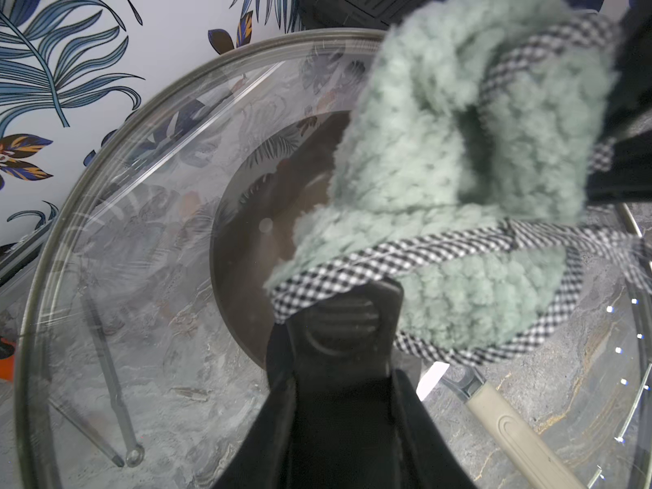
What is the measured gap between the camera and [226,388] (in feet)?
1.21

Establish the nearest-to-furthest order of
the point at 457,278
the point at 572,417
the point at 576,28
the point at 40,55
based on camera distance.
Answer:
the point at 576,28 < the point at 457,278 < the point at 572,417 < the point at 40,55

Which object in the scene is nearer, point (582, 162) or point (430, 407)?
point (582, 162)

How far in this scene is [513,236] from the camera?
0.238ft

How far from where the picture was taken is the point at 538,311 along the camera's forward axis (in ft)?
0.27

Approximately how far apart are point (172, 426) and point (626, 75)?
47.4cm

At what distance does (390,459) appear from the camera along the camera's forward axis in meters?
0.07

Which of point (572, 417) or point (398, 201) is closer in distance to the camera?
point (398, 201)

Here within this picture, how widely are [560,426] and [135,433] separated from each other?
0.51 meters

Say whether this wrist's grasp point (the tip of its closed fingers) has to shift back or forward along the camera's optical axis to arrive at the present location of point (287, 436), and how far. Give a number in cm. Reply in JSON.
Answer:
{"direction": "back", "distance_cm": 2.1}

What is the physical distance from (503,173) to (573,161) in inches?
0.59

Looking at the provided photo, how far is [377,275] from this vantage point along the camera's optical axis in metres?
0.07

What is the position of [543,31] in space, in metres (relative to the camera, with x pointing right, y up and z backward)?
(0.048, 0.044, -0.055)

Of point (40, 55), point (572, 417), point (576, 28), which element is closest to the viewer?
point (576, 28)

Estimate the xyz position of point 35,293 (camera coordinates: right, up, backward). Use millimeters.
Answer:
(-141, -22, -146)

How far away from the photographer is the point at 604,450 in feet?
0.93

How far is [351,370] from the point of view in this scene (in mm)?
82

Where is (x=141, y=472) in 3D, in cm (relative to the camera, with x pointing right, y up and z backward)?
(-22.0, -25.6, -35.8)

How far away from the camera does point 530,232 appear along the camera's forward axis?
72 mm

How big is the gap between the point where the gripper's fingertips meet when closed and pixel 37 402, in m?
0.16

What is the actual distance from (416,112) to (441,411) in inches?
13.76

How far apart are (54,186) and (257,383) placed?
427mm

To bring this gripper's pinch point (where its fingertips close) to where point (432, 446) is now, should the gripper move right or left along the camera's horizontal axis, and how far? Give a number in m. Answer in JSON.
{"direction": "right", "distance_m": 0.017}

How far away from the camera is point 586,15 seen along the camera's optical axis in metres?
0.05

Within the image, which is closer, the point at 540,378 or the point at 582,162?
the point at 582,162

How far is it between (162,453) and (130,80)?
0.47 metres

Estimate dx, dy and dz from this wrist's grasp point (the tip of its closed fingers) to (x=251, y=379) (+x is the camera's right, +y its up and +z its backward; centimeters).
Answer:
(-10.1, -11.5, -26.8)
